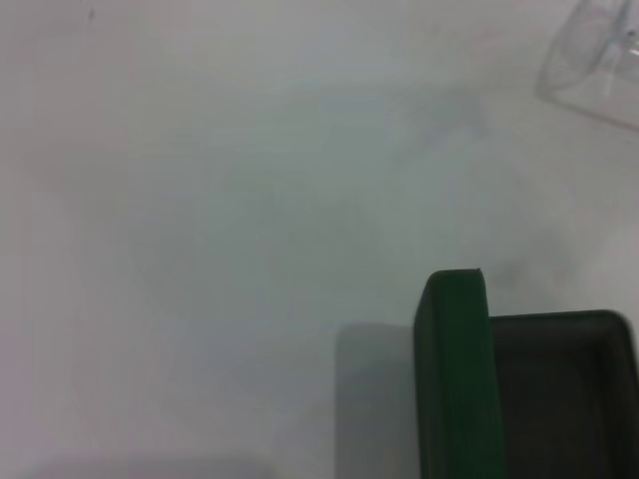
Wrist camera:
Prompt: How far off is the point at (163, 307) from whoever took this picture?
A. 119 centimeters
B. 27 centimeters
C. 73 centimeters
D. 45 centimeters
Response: B

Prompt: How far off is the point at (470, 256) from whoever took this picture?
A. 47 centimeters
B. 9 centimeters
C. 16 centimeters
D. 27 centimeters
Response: D

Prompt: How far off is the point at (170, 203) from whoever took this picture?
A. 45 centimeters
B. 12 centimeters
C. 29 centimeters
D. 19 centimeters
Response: C

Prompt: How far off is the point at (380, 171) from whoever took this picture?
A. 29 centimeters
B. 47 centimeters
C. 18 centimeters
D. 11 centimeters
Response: A

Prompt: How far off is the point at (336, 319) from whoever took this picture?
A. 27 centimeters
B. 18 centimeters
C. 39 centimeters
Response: A

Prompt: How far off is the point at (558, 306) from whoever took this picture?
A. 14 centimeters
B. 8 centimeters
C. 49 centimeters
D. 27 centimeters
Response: D

